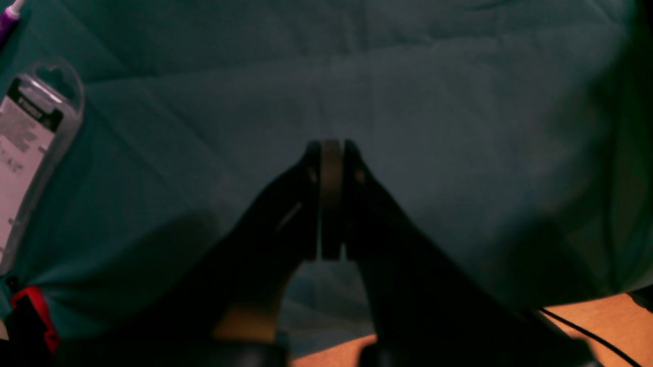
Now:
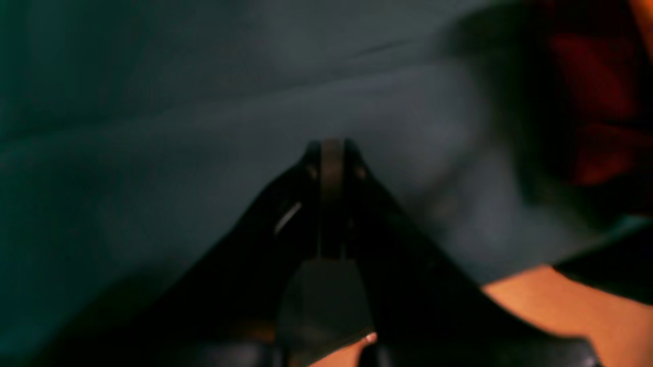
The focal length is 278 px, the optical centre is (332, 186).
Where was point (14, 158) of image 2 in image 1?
[119, 97]
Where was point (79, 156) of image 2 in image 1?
[176, 102]
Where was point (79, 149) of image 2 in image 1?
[177, 95]
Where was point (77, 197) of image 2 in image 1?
[171, 141]
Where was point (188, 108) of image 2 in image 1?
[281, 62]
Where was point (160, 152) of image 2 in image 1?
[250, 106]
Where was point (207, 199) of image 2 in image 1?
[290, 158]
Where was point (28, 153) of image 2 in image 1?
[132, 94]
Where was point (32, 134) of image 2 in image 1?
[137, 76]
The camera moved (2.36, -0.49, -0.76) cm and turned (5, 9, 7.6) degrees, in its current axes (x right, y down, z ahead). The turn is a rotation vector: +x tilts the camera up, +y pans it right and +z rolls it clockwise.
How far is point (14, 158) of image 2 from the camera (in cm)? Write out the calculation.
Match in image 1: (119, 97)
Lens distortion: too large to triangulate
Estimated depth ≈ 15.6 cm
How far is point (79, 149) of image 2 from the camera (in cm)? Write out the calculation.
Match in image 1: (177, 95)
Lens distortion: small
Corrected for the turn = (177, 95) rotated by (-5, -9, -7.6) degrees = (108, 139)
Shift in x = 108 - 79 = 29 px
Pixels from centre = 108 - 332 = -224 px
Depth = (focal length × move right - pixels from centre × move ahead) / shift = (278 × 2.36 - (-224) × (-0.76)) / 29 = (656.08 - 170.24) / 29 = 485.84 / 29 = 16.8 cm
